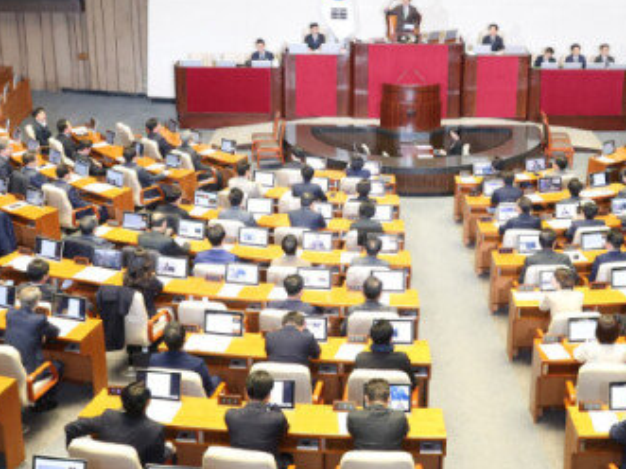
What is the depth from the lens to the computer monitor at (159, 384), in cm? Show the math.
Opposite edges: (138, 379), (180, 379)
Real size across the view ≈ 29.8 cm
Size in the image = 180 - 138 = 42 px
Focal length ≈ 910 px
Distance = focal length * real size / size in the image = 910 * 29.8 / 42 = 645.7 cm
